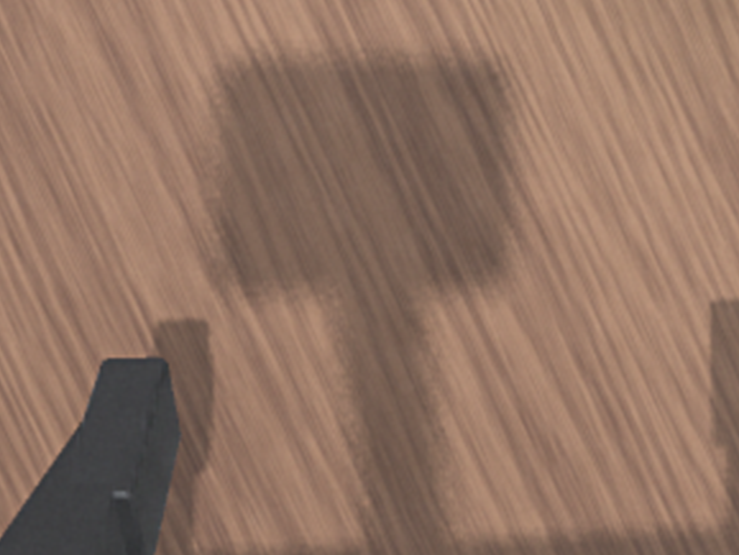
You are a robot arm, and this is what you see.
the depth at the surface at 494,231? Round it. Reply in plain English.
The surface at 494,231 sits 0.20 metres from the camera.

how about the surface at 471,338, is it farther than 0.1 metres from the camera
yes

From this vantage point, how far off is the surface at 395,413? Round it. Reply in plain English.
The surface at 395,413 has a depth from the camera of 0.20 metres.

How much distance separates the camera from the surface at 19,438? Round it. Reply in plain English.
The depth at the surface at 19,438 is 0.20 metres.

